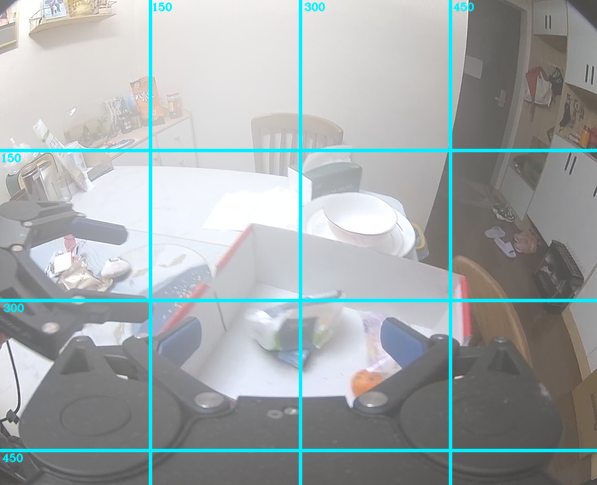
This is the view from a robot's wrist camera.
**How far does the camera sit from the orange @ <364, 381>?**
about 10.8 inches

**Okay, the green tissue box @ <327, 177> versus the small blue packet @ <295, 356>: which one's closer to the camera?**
the small blue packet

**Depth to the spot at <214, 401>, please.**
about 2.1 inches

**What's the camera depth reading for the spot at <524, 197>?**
about 72.4 inches

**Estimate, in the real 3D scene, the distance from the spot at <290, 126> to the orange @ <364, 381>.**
about 45.9 inches

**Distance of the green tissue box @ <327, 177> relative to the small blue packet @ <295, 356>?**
about 14.7 inches

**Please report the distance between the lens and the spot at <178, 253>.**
about 18.7 inches

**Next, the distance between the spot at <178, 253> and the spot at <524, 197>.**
about 107.9 inches

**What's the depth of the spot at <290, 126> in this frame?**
about 46.5 inches

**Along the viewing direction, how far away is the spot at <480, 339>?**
about 15.6 inches

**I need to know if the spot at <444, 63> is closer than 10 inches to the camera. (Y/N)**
N

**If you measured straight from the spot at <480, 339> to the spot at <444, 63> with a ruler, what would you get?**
about 43.4 inches

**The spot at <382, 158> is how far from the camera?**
about 47.8 inches

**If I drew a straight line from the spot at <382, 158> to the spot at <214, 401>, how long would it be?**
about 52.5 inches

